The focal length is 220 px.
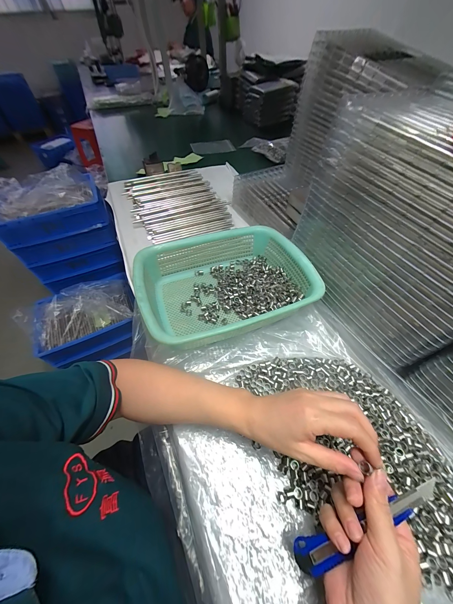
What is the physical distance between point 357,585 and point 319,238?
1.269 ft

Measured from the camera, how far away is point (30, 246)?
2.996 feet

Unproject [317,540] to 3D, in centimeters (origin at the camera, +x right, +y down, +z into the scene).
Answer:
(8.6, 22.6, 21.2)

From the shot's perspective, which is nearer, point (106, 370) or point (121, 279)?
point (106, 370)

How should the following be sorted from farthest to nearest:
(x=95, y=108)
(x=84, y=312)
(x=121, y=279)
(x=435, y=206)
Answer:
(x=95, y=108), (x=121, y=279), (x=84, y=312), (x=435, y=206)

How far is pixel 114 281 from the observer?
41.46 inches

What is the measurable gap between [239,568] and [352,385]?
254 mm

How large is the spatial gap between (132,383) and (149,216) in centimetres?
44.5

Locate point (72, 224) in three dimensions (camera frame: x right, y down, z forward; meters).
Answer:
(-0.639, -0.322, 0.924)

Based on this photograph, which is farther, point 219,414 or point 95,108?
point 95,108

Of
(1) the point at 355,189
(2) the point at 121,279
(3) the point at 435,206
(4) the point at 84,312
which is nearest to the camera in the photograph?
(3) the point at 435,206

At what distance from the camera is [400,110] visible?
298 mm

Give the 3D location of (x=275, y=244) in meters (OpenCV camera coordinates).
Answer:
(0.103, -0.121, 0.468)

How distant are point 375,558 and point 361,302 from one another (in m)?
0.272

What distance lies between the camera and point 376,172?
26.6 centimetres

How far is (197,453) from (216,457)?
0.025m

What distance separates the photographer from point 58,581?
0.504 ft

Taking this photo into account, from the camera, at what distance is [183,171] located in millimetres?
711

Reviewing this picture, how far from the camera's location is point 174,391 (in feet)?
0.918

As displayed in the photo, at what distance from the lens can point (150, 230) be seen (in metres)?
0.562

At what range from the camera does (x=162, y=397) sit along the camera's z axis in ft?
0.911

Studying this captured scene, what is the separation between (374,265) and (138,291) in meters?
0.339

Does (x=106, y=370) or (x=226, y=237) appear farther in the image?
(x=226, y=237)
